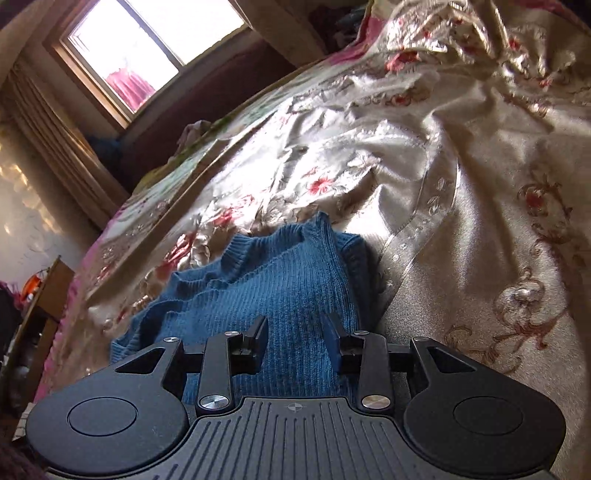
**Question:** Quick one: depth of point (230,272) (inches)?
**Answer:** Roughly 11 in.

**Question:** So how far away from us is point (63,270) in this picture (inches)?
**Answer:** Roughly 46 in.

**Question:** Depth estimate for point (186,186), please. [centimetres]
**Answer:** Roughly 64 cm.

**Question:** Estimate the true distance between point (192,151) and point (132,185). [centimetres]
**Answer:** Roughly 138 cm.

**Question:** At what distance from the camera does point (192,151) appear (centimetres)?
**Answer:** Roughly 100 cm.

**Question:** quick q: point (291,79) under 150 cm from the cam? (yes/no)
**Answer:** Yes.

